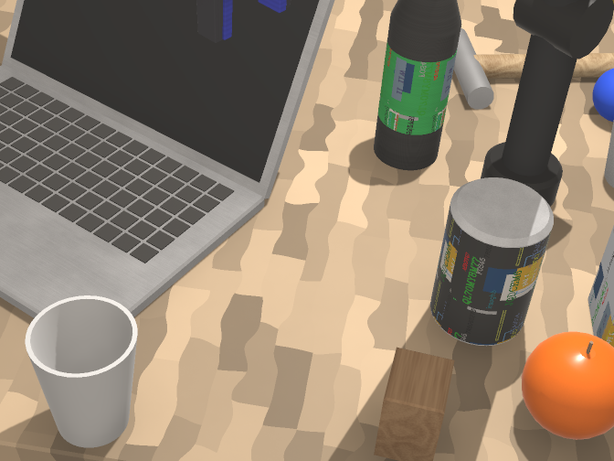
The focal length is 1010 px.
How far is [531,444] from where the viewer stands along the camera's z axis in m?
0.692

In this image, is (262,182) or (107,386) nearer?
(107,386)

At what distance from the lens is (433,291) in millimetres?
767

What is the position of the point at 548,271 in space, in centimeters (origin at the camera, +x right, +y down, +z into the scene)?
(19.9, 3.3, 82.2)

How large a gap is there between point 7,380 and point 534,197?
393mm

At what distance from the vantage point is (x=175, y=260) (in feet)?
2.590

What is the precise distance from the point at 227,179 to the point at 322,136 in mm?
119

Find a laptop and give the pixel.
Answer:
(117, 144)

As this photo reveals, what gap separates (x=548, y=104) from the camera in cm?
80.7

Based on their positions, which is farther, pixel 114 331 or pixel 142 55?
pixel 142 55

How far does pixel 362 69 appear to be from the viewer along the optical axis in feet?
3.368

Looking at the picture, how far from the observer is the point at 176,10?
868 mm

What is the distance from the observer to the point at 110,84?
91.4 cm

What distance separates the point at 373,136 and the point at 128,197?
0.793 feet

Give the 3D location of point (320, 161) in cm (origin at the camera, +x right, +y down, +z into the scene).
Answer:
(1.2, -6.2, 91.1)

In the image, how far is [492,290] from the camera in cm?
71.2

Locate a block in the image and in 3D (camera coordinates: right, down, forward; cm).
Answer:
(413, 406), at (6.7, 11.1, 63.5)

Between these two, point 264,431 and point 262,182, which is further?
point 262,182

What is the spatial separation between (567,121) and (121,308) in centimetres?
52.5
